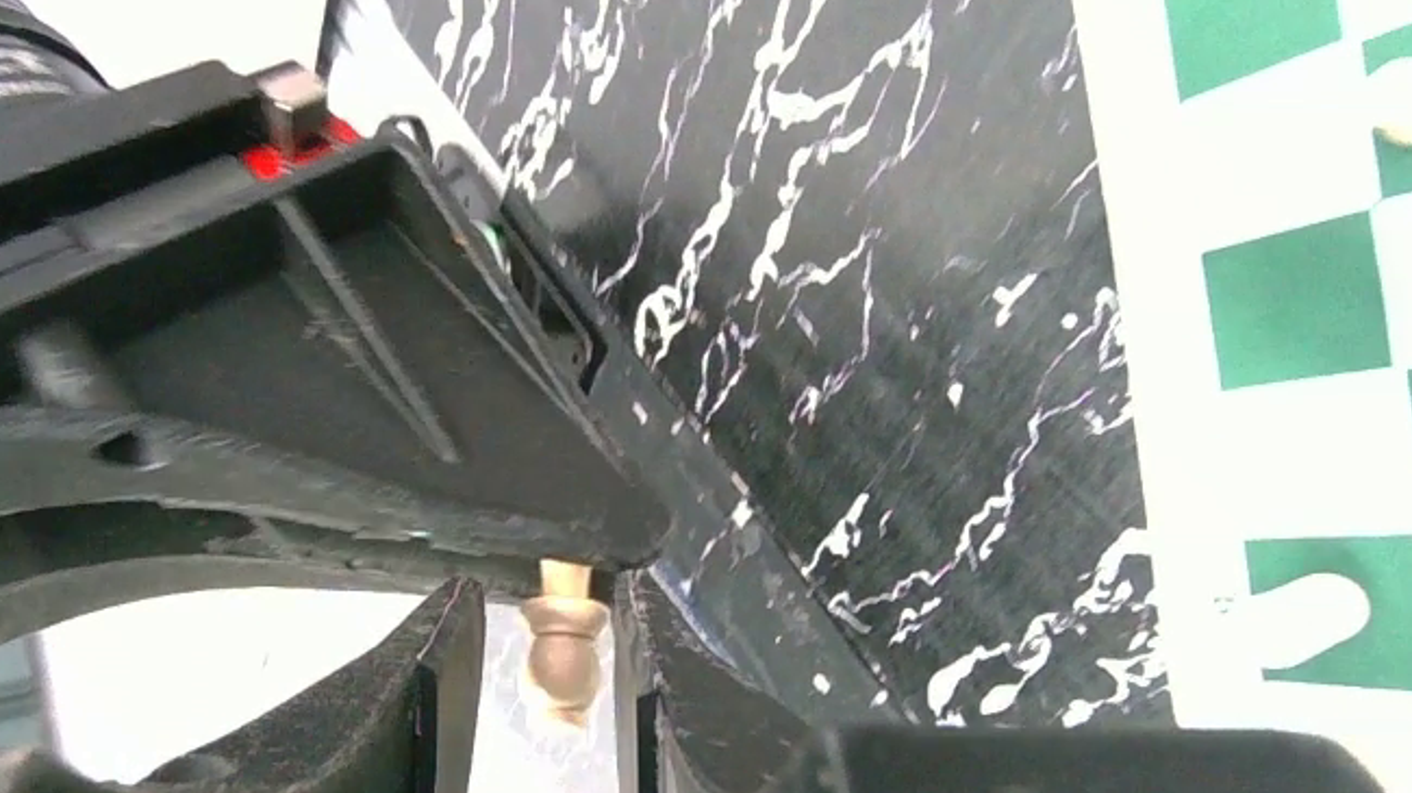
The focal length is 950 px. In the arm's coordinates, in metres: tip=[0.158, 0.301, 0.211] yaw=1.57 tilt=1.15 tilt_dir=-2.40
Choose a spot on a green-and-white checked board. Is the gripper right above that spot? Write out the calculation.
Green-and-white checked board: at (1310, 240)
Spot straight below the gripper: (1146, 492)
Offset right in the image: about 0.034 m
Offset up in the image: about 0.064 m
Image right, in the arm's axes = (cos(yaw), sin(yaw)) = (cos(1.57), sin(1.57)) = (0.001, 1.000)
Image up, in the arm's axes = (-sin(yaw), cos(yaw)) = (-1.000, 0.001)
Move = offset right * image right + offset up * image up = 0.034 * (0.001, 1.000) + 0.064 * (-1.000, 0.001) = (-0.064, 0.034) m
New position = tip + move = (0.158, 0.301) + (-0.064, 0.034) = (0.094, 0.335) m
Distance to move = sqrt((-0.064)^2 + 0.034^2) = 0.072 m
Lined up (within 0.02 m)? 0.072 >= 0.02, so no
